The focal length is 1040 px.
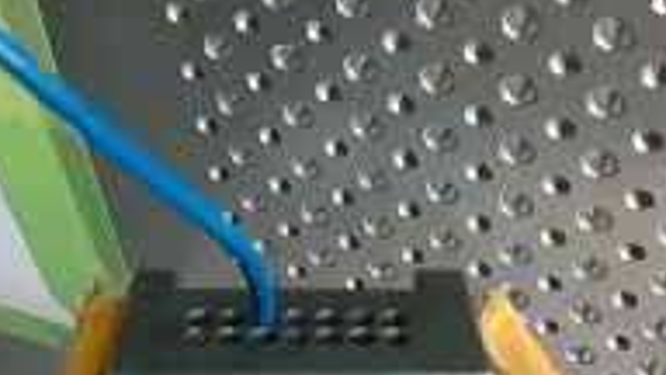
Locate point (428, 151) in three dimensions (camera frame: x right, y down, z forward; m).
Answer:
(0.025, -0.010, 0.278)

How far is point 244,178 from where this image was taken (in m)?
0.313

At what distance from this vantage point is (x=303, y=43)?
0.265 m

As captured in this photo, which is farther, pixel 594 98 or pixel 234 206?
pixel 234 206

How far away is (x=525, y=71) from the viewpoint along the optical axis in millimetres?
248

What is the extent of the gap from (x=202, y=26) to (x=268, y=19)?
21 millimetres

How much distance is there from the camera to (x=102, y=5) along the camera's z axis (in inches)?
11.05

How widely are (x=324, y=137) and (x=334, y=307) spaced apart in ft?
0.560

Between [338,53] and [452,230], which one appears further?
[452,230]

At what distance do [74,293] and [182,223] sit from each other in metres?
0.082

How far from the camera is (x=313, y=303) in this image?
120mm

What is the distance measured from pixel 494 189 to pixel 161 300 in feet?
0.563

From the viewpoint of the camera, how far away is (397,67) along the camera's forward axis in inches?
10.25

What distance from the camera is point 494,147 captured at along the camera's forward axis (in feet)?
0.881

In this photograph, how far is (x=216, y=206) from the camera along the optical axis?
1.075 feet

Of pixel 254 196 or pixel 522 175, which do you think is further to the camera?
pixel 254 196

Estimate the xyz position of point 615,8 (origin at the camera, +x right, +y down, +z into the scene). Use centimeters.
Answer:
(6.0, -3.8, 22.7)

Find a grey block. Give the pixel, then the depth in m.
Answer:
(303, 369), 0.109 m
